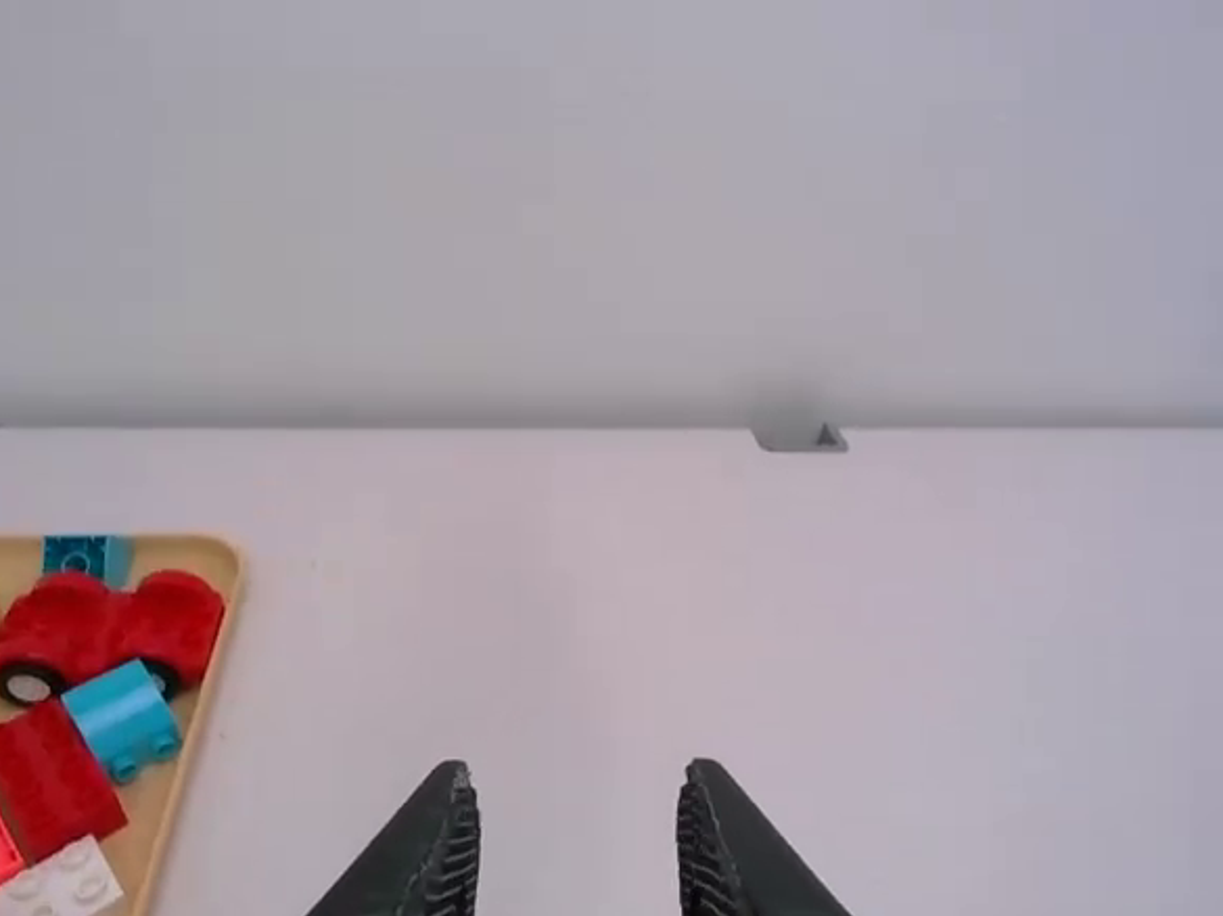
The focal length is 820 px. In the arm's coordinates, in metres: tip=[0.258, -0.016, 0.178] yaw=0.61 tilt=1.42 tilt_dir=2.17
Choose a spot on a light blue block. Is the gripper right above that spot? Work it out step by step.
Light blue block: pixel (124, 718)
Going straight down, the gripper lands: below the picture
Error right in the picture ≈ -0.173 m
Error up in the picture ≈ 0.165 m
Picture right, in the arm's axes = (cos(yaw), sin(yaw)) = (cos(0.61), sin(0.61)) = (0.820, 0.573)
Picture up, in the arm's axes = (-sin(yaw), cos(yaw)) = (-0.573, 0.820)
Move = error right · picture right + error up · picture up = -0.173 · (0.820, 0.573) + 0.165 · (-0.573, 0.820) = (-0.236, 0.036) m
New position = tip + move = (0.258, -0.016) + (-0.236, 0.036) = (0.022, 0.020) m
Length of the move = √((-0.236)² + 0.036²) = 0.239 m
Lined up (within 0.02 m)? 0.239 ≥ 0.02, so no
